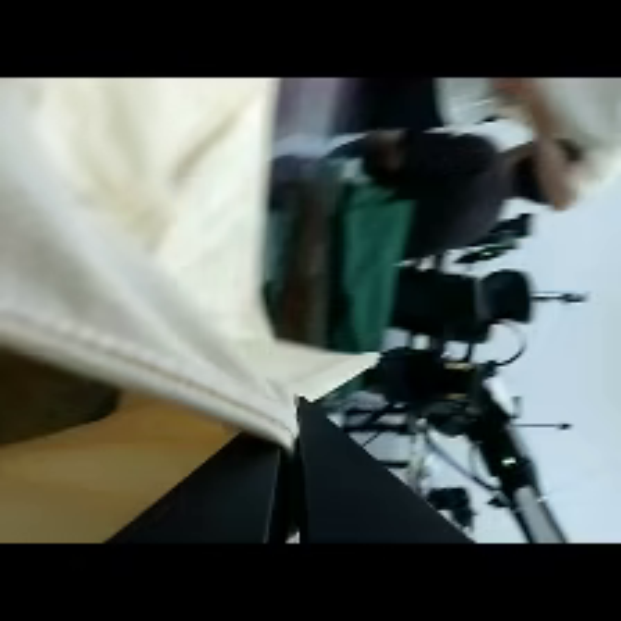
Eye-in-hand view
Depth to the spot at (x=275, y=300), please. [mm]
821 millimeters.
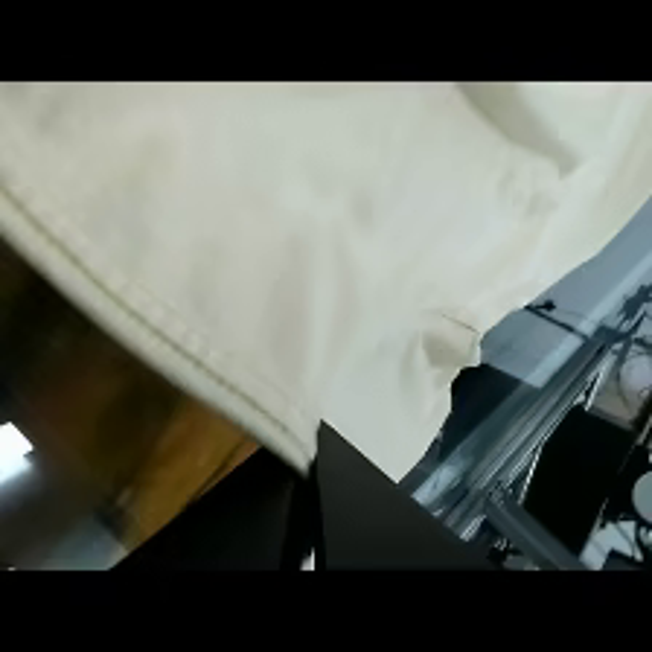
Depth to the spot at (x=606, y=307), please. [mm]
779 millimeters.
